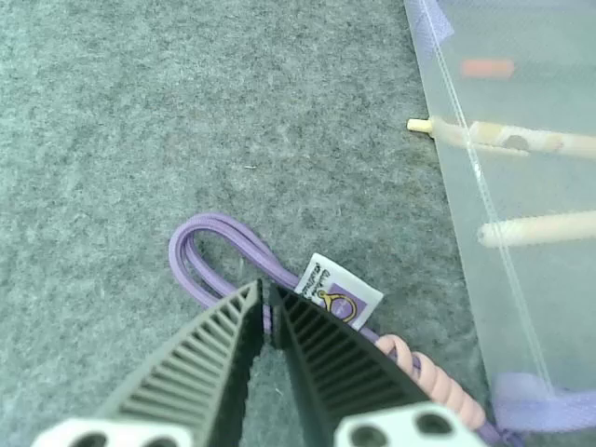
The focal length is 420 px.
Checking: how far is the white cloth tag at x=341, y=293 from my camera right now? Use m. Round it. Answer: ~0.16m
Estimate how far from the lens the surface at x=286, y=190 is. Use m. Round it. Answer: ~0.19m
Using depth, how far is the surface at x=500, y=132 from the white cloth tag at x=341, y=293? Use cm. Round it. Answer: ~13cm
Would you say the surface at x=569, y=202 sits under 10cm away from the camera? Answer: no
